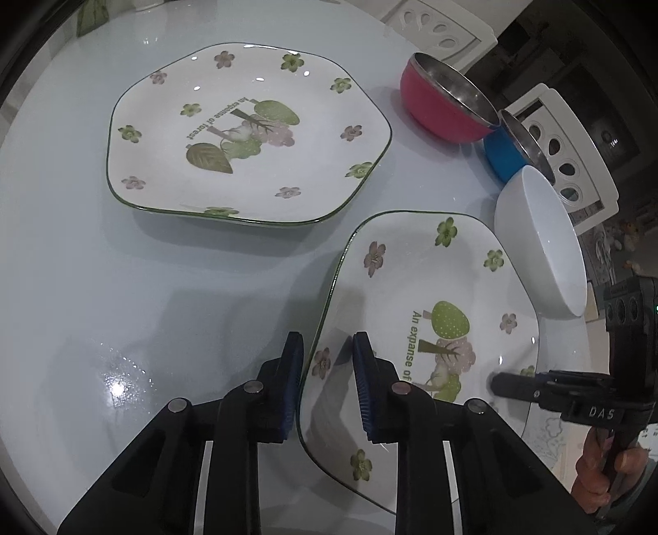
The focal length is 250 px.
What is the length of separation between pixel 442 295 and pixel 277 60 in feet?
0.756

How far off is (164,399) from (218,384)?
3.3 cm

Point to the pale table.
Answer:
[103,288]

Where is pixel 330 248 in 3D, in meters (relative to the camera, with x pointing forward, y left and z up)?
(0.153, -0.002, 0.016)

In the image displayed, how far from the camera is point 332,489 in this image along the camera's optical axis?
111mm

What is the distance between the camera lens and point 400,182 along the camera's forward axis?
19.0 cm

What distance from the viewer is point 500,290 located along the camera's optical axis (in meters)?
0.166

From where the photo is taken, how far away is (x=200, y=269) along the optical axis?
12.6cm

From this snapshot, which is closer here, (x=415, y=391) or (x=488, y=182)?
(x=415, y=391)

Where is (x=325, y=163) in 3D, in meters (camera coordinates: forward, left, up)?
(0.154, 0.001, 0.072)

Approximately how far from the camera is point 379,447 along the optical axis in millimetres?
105

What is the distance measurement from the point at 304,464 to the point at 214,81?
27.6 centimetres

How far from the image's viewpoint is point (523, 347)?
0.150 metres

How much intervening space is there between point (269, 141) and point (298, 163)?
2.7 centimetres

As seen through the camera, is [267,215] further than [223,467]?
Yes

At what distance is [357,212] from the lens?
16.8cm

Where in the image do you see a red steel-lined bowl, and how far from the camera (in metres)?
(444, 103), 0.170 metres

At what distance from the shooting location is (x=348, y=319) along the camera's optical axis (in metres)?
0.130

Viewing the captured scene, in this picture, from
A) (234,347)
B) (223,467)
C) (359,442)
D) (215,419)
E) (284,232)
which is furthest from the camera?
(284,232)

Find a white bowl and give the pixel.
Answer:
(543, 243)
